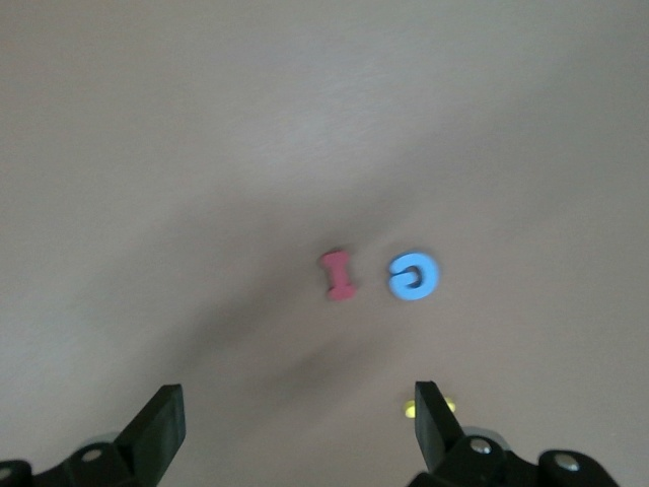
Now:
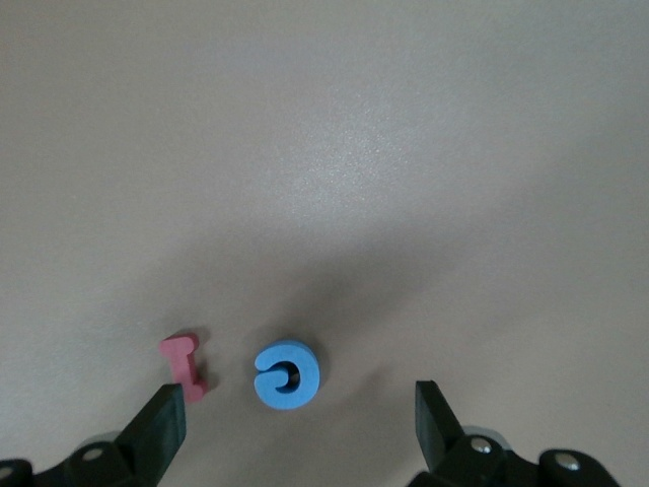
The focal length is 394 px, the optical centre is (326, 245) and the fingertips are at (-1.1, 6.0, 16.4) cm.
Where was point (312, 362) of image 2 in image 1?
[430, 264]
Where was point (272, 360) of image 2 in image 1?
[402, 265]
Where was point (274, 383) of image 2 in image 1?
[404, 282]
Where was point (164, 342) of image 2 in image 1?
[325, 256]
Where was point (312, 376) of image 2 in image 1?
[432, 274]
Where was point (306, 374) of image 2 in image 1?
[428, 274]
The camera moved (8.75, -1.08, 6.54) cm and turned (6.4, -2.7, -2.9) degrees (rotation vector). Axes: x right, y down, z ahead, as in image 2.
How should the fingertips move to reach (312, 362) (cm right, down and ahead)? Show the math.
Same point in image 1: (430, 264)
Lens distortion: small
Without the rotation = (430, 264) rotated by (-6.4, 2.7, 2.9) degrees = (449, 315)
Parallax in x = 449 - 312 = 137 px
Pixels from centre = 449 - 326 = 123 px
Depth = (focal length · move right - pixels from centre · move ahead) / parallax = (394 · 8.75 - 123 · 6.54) / 137 = (3447.5 - 804.42) / 137 = 2643.08 / 137 = 19.3 cm
Right of the camera = (x - centre x) · depth / focal length = (312 - 326) · 19.3 / 394 = -0.7 cm
Down from the camera = (y - centre y) · depth / focal length = (362 - 245) · 19.3 / 394 = 5.7 cm
From the fingertips = (right, down, depth) - fingertips = (-0.7, 5.7, 19.3) - (-1.1, 6.0, 16.4) = (0.4, -0.3, 2.9) cm
Between the fingers? no
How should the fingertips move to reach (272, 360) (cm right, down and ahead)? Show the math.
Same point in image 1: (402, 265)
Lens distortion: small
Without the rotation = (402, 265) rotated by (-6.4, 2.7, 2.9) degrees = (420, 314)
Parallax in x = 420 - 272 = 148 px
Pixels from centre = 420 - 326 = 94 px
Depth = (focal length · move right - pixels from centre · move ahead) / parallax = (394 · 8.75 - 94 · 6.54) / 148 = (3447.5 - 614.76) / 148 = 2832.74 / 148 = 19.1 cm
Right of the camera = (x - centre x) · depth / focal length = (272 - 326) · 19.1 / 394 = -2.6 cm
Down from the camera = (y - centre y) · depth / focal length = (360 - 245) · 19.1 / 394 = 5.6 cm
From the fingertips = (right, down, depth) - fingertips = (-2.6, 5.6, 19.1) - (-1.1, 6.0, 16.4) = (-1.5, -0.4, 2.7) cm
Between the fingers? no
